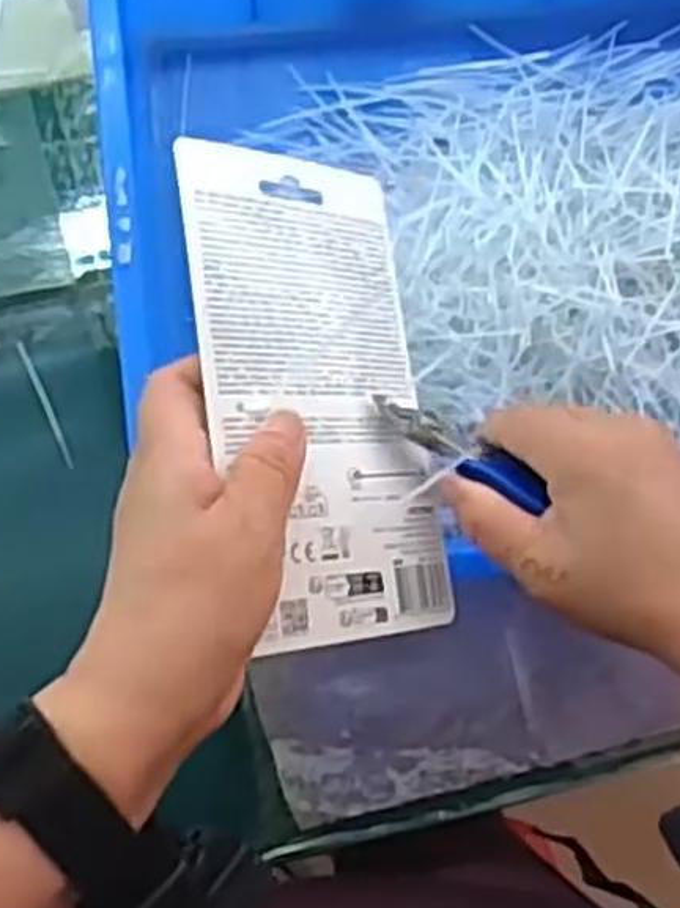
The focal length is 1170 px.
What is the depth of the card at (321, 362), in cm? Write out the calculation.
Endpoints: (256, 148), (344, 643)
Actual size ≈ 18.3 cm
Apparent size = sqrt((344 - 256)^2 + (643 - 148)^2) = 503 px
Depth = focal length * actual size / apparent size = 1170 * 18.3 / 503 = 42.6 cm
